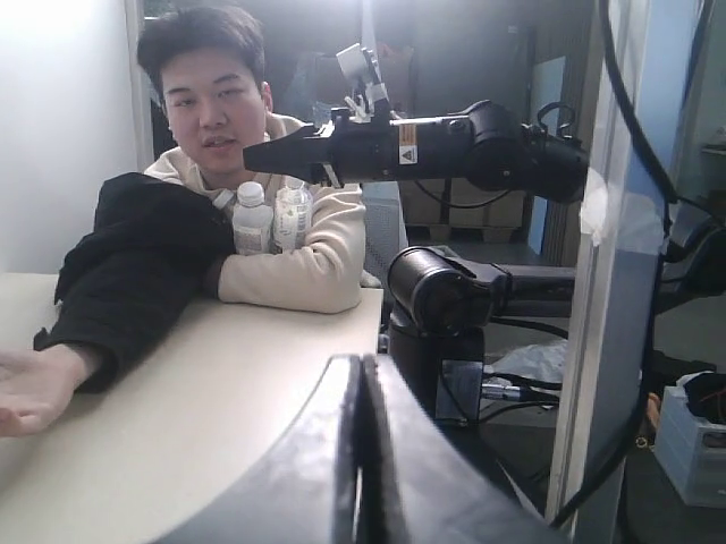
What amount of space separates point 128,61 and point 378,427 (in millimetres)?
1531

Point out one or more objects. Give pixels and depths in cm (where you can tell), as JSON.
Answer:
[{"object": "seated person", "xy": [217, 102], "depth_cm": 79.4}, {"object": "white post", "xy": [618, 227]}]

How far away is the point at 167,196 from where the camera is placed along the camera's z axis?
88.0 cm

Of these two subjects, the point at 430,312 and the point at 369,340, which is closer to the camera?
the point at 430,312

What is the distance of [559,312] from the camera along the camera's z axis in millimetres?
560

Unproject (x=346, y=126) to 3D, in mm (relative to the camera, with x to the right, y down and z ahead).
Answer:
(-13, -107, 496)

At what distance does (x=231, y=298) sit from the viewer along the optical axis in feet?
2.925

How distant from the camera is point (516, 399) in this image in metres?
0.553

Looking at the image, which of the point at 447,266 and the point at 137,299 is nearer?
the point at 447,266

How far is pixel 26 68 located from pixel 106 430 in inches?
31.36

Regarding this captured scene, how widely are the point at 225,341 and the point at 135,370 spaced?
0.119 metres

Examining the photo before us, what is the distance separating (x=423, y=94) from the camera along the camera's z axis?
356.6 centimetres

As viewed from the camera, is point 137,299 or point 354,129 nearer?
point 354,129

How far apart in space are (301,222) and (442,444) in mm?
814

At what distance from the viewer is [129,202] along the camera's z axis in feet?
2.888

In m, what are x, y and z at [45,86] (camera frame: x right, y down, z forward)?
(-0.614, -0.313, 1.100)

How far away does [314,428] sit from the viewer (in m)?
0.085

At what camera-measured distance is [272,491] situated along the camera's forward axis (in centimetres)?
6.8
